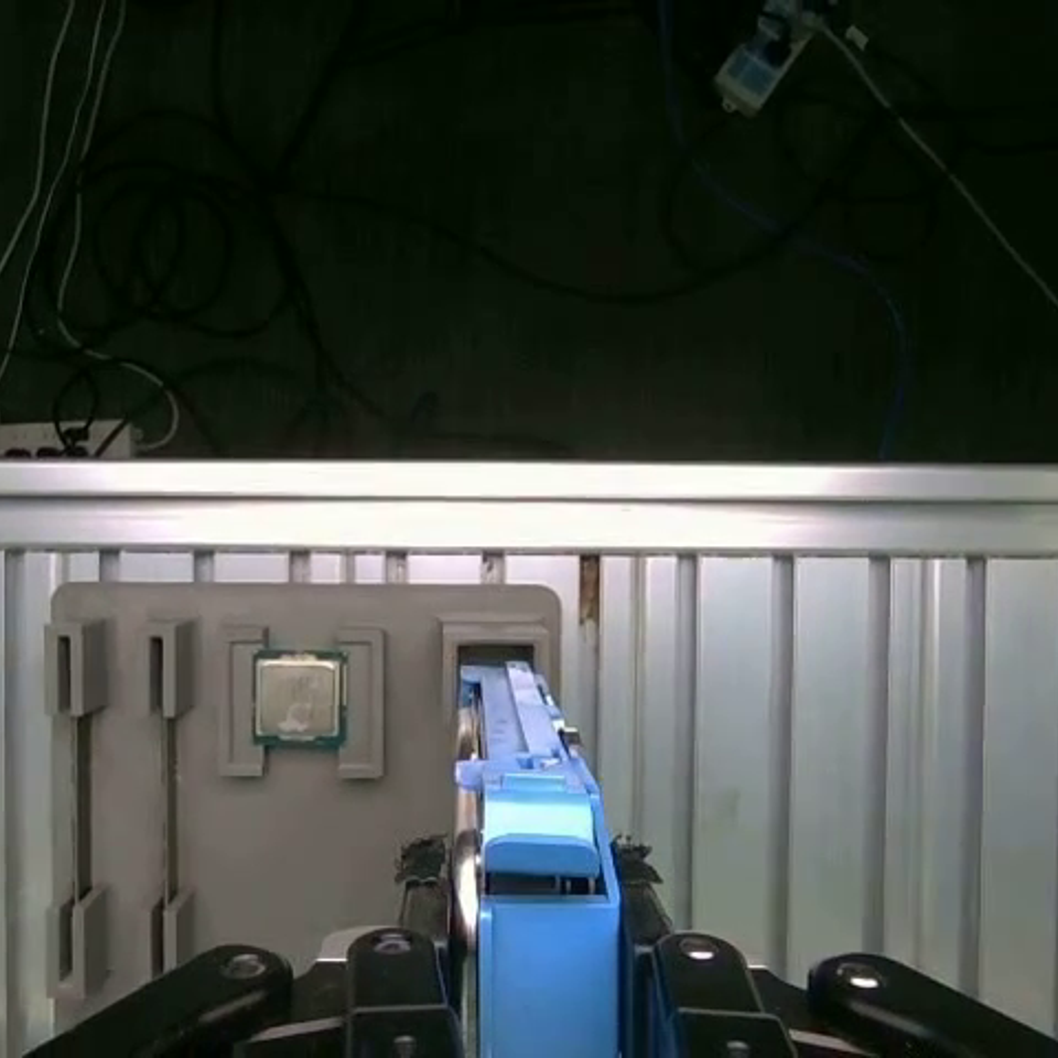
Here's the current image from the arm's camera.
required jaw opening for the processor chip seen at (300, 688) ... 3.6 cm
the processor chip seen at (300, 688) observed depth ... 34.2 cm
